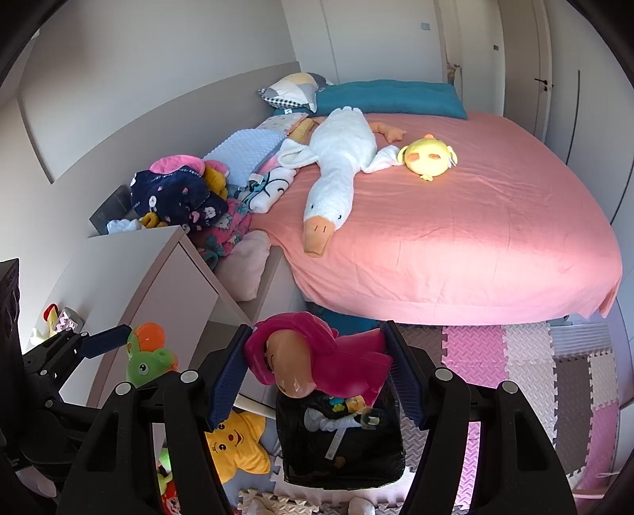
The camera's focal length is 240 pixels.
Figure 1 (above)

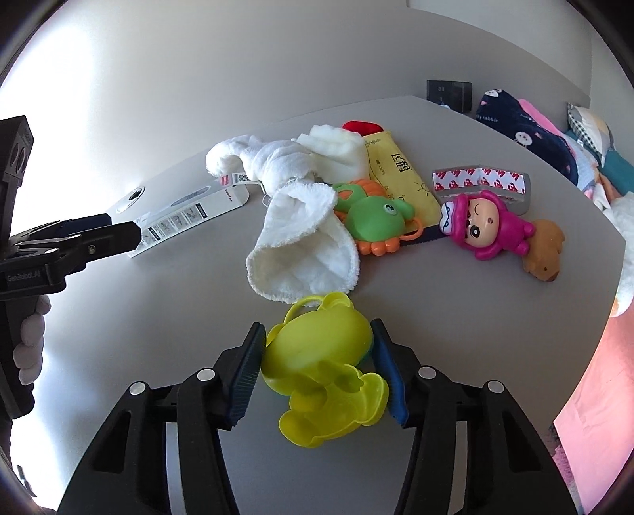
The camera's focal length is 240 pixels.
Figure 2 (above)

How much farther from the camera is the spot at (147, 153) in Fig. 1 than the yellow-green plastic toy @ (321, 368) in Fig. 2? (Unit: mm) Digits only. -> 574
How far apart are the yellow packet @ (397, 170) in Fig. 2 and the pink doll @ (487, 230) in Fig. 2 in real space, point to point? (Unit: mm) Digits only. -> 94
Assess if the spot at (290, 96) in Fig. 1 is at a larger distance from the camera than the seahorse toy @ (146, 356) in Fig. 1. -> yep
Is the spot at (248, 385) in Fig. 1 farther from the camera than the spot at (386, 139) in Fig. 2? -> yep
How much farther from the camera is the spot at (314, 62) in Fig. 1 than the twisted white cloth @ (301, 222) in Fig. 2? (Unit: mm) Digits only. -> 1785
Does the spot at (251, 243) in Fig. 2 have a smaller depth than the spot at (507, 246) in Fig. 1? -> yep
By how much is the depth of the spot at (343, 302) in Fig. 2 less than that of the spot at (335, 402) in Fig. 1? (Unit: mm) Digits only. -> 634
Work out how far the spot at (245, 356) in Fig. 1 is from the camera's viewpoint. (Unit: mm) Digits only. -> 99
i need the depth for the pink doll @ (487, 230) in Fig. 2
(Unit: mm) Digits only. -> 116
